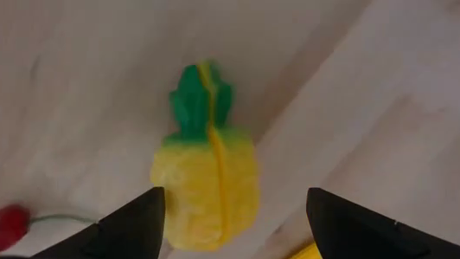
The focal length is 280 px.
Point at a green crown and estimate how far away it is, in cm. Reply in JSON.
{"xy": [191, 106], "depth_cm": 11.4}
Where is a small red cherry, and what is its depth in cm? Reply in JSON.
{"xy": [4, 229], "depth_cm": 14.4}
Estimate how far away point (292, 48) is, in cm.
13.0
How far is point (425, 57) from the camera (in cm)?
13.7
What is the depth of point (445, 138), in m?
0.157
